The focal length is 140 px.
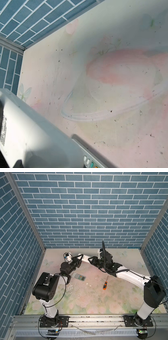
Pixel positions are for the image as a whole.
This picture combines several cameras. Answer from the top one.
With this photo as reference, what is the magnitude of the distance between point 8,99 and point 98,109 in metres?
0.242

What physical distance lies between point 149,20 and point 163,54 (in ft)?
0.257

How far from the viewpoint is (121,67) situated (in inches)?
12.94

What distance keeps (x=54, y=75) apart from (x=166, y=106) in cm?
29.9

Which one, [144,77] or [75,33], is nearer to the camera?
[144,77]

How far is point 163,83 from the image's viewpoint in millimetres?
278

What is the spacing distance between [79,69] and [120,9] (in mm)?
162

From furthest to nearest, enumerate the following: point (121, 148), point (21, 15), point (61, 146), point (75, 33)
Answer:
point (21, 15), point (75, 33), point (121, 148), point (61, 146)

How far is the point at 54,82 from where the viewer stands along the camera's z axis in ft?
1.460

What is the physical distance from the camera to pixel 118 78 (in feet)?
1.066

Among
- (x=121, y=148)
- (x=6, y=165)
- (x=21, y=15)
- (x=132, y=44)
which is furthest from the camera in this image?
(x=21, y=15)

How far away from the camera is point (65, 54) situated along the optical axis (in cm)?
44.8

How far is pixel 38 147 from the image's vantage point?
8.0cm

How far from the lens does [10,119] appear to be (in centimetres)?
10.3

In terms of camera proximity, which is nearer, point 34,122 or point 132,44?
point 34,122

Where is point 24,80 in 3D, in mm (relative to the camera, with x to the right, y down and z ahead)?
(-261, -17, 567)

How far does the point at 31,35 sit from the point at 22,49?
11.6 centimetres

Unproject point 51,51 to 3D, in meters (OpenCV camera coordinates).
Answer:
(-0.121, -0.113, 0.499)

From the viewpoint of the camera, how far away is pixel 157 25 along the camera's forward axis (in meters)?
0.311

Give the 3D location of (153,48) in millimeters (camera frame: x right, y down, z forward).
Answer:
(123, -62, 302)

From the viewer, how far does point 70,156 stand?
0.073 m

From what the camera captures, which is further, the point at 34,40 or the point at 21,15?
the point at 34,40

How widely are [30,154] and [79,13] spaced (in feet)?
1.540
